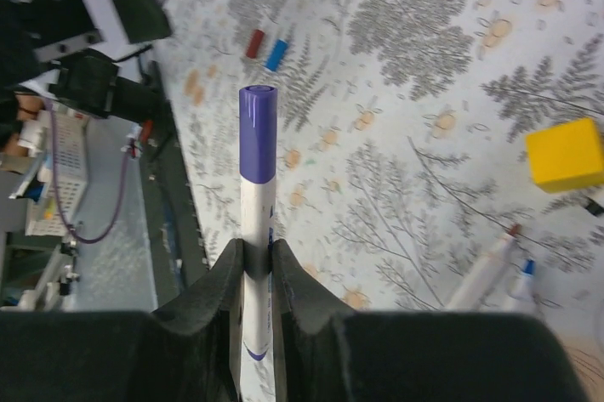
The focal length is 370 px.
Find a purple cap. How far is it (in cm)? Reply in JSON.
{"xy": [258, 95], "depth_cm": 11.2}
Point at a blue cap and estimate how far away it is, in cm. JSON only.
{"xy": [528, 269], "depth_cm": 18.2}
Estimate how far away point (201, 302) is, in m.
0.084
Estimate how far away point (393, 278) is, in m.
0.242
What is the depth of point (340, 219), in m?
0.285
